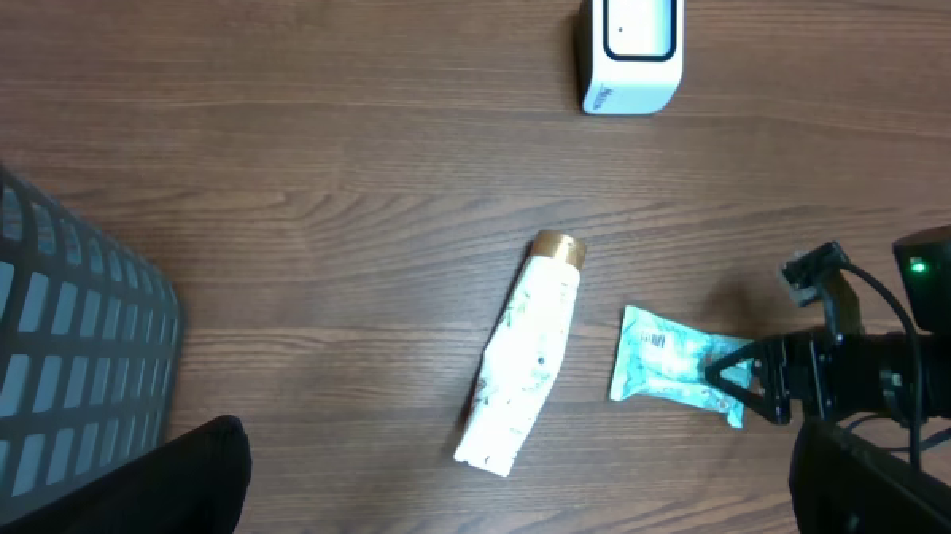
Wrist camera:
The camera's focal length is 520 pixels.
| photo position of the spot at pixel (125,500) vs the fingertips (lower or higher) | lower |
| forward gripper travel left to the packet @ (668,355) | 324 mm |
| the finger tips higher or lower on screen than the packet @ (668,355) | lower |
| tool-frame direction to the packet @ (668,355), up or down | down |
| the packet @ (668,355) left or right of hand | right |
